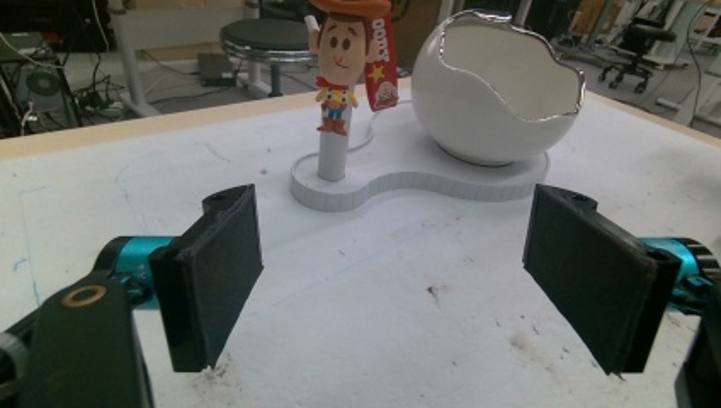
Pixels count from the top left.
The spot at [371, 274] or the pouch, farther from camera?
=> No pouch in view.
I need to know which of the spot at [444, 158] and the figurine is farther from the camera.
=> The spot at [444, 158].
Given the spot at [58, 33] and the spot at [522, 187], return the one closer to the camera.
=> The spot at [522, 187].
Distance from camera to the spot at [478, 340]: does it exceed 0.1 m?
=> Yes.
